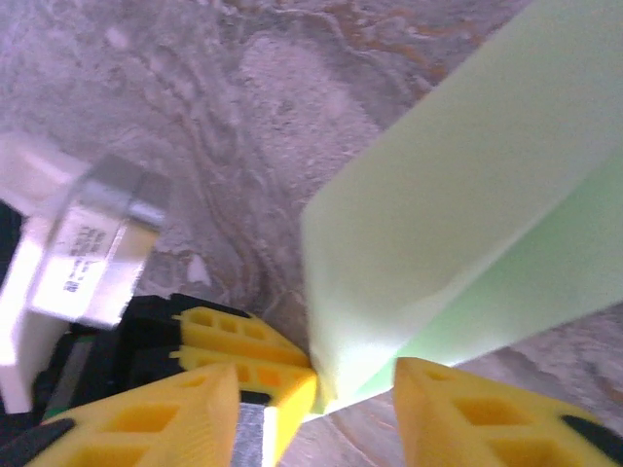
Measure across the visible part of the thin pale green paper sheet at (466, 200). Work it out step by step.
Actual size ≈ 6.0 cm
Endpoints: (383, 135), (517, 241)
Size in the image = sqrt((517 - 383)^2 + (241 - 135)^2) = 171 px
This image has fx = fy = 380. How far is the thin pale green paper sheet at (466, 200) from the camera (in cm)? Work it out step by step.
Distance = focal length * actual size / size in the image = 380 * 6.0 / 171 = 13.3 cm
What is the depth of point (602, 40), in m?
0.104
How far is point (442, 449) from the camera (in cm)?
6.6
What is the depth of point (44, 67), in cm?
34.8
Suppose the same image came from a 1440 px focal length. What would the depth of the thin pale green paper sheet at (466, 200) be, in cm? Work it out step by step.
Distance = focal length * actual size / size in the image = 1440 * 6.0 / 171 = 50.5 cm
